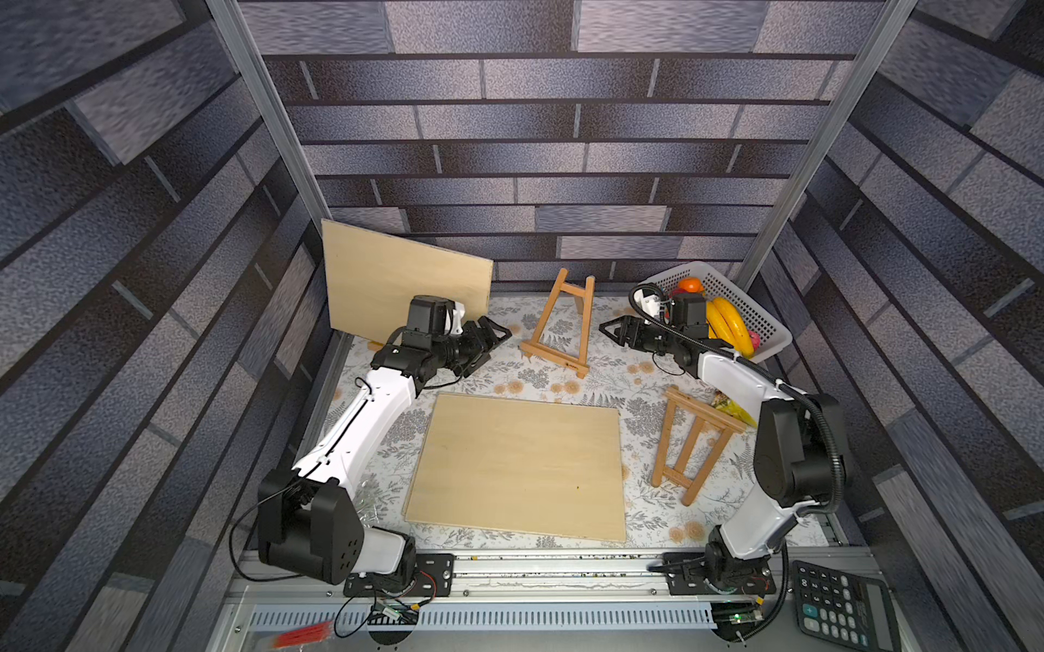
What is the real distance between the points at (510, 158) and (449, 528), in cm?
84.0
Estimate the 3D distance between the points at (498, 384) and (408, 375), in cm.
48.9
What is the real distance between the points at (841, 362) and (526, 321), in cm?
75.8
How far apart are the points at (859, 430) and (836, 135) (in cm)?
63.3
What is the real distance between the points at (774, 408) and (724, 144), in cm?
70.0
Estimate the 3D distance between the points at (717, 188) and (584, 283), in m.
0.437
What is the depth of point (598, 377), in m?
1.048
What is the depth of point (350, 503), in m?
0.433
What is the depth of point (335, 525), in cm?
41.3
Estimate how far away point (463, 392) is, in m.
1.018
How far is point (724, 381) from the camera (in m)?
0.625
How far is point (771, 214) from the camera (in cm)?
103.9
